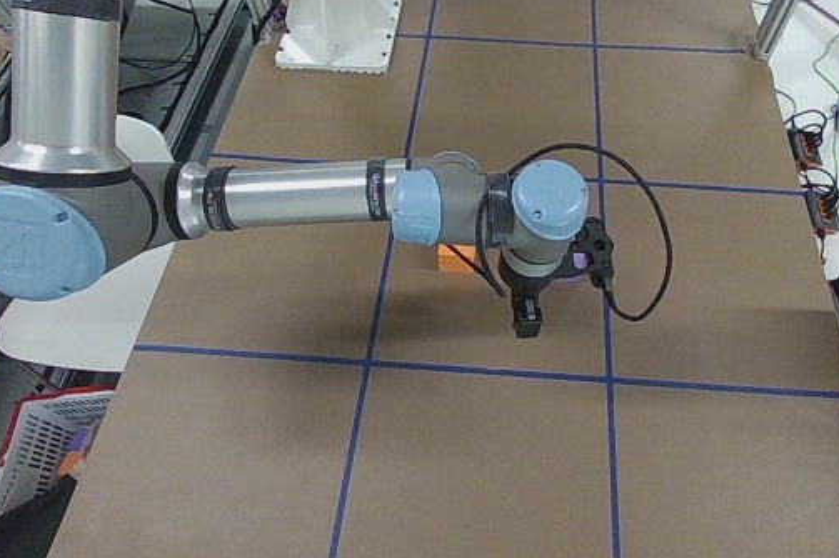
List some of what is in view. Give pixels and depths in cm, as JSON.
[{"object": "white perforated basket", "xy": [44, 425], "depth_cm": 164.2}]
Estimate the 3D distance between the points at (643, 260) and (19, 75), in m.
0.939
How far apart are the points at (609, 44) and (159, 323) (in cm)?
110.8
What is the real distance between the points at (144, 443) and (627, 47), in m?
1.237
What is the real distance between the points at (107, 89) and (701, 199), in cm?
100.4
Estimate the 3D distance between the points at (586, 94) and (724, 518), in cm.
84.9
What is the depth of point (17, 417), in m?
1.591
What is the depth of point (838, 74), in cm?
156.0
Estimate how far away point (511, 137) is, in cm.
130.1
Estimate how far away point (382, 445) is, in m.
0.946
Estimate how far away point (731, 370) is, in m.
1.012
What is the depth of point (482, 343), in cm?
103.5
